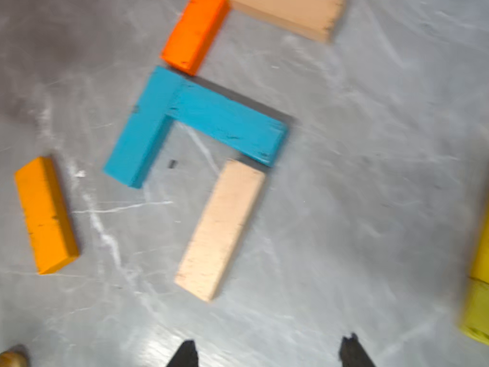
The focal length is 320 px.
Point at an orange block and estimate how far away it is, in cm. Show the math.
Pixel: (192, 35)
Opposite edges: (186, 6), (221, 24)
Apparent span = sqrt((221 - 186)**2 + (24 - 6)**2) = 39 px
Actual span ~ 3.2 cm
Depth = focal length * actual span / apparent span = 320 * 3.2 / 39 = 26.3 cm
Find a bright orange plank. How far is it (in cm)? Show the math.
Pixel: (54, 247)
Opposite edges: (33, 160), (59, 268)
Apparent span = sqrt((59 - 33)**2 + (268 - 160)**2) = 111 px
Actual span ~ 8.9 cm
Depth = focal length * actual span / apparent span = 320 * 8.9 / 111 = 25.7 cm
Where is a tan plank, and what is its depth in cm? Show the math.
Pixel: (224, 218)
Opposite edges: (199, 221), (240, 239)
Apparent span = sqrt((240 - 199)**2 + (239 - 221)**2) = 45 px
Actual span ~ 3.2 cm
Depth = focal length * actual span / apparent span = 320 * 3.2 / 45 = 22.8 cm
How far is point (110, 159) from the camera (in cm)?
25.2
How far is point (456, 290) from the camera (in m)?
0.194
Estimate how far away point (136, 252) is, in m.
0.249
